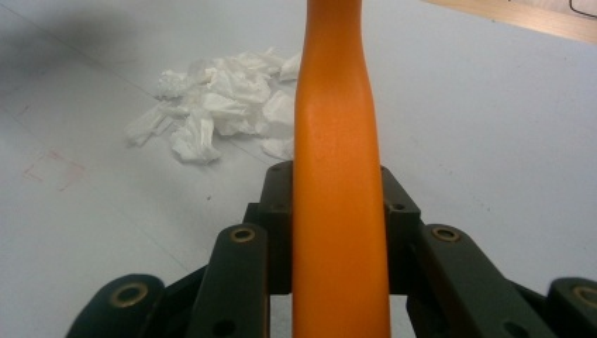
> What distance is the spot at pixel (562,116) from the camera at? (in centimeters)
~25.2 cm
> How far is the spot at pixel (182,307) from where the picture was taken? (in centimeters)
~6.4 cm
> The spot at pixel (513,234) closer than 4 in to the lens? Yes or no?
no
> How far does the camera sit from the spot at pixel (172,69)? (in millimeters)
~310 mm
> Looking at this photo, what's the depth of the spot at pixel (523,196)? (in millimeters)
~210 mm
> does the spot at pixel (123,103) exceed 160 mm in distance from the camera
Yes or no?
yes
